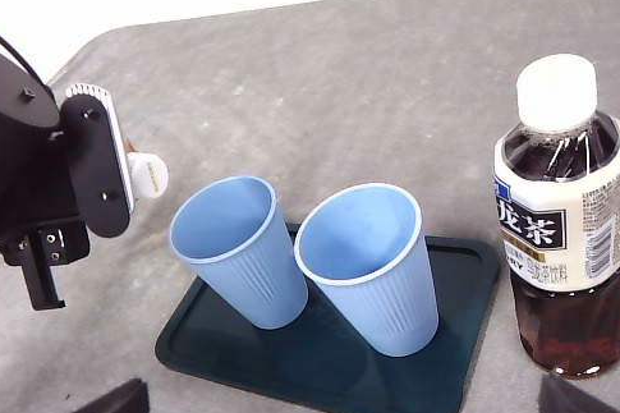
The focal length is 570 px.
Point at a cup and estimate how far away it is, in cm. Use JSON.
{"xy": [226, 232], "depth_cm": 45.4}
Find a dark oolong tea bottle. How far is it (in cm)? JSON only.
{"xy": [561, 184], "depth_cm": 24.8}
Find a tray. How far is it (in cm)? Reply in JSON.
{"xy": [315, 363], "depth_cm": 43.4}
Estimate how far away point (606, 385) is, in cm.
36.0
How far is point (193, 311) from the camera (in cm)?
51.0
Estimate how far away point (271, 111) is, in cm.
67.8
